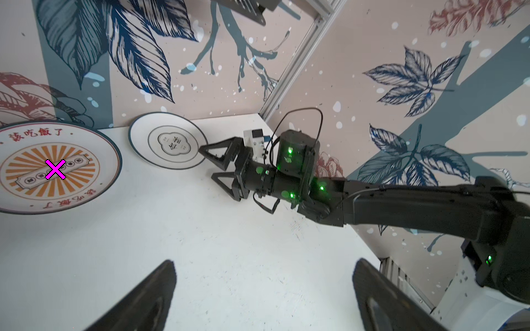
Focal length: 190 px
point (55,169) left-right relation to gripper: left
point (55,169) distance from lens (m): 0.311
